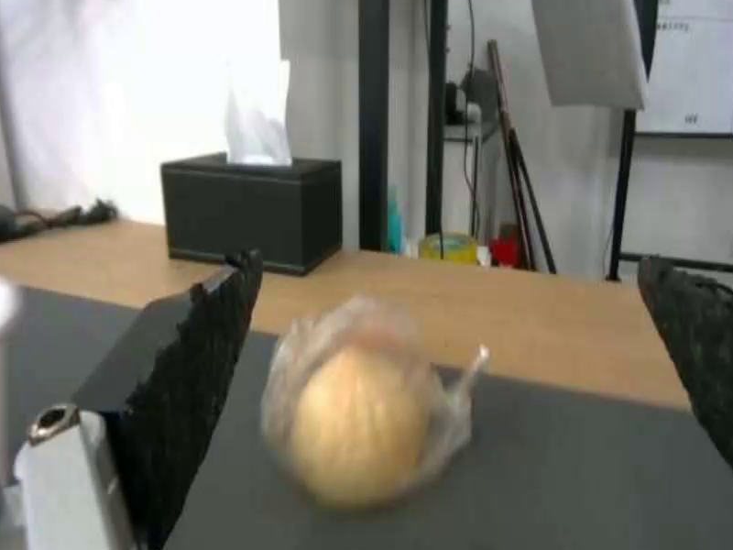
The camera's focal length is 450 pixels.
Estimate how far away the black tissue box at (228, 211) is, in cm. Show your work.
True span: about 22.3 cm
Edge pixels: (165, 208), (341, 219)
Span in pixels = sqrt((341 - 165)^2 + (219 - 208)^2) = 176 px
Distance = focal length * true span / span in pixels = 450 * 22.3 / 176 = 57.0 cm
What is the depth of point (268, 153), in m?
0.574
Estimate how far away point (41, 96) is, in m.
0.751
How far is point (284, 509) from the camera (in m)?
0.245
